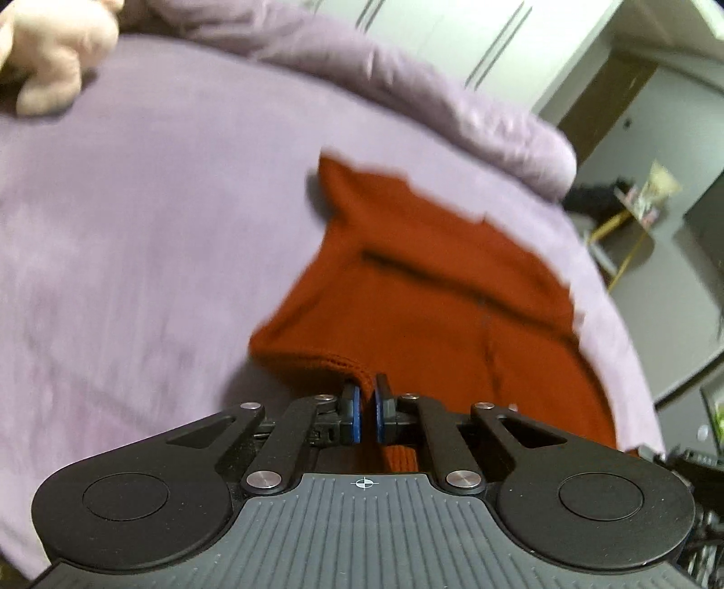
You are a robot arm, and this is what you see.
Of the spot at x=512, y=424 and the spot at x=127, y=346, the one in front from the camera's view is the spot at x=512, y=424.
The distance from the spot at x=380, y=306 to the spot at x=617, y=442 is 403 millimeters.
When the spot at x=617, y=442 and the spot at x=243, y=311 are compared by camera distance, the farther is the spot at x=617, y=442.
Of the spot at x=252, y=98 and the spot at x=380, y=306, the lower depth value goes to the spot at x=380, y=306.
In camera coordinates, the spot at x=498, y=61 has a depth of 1621 millimeters.
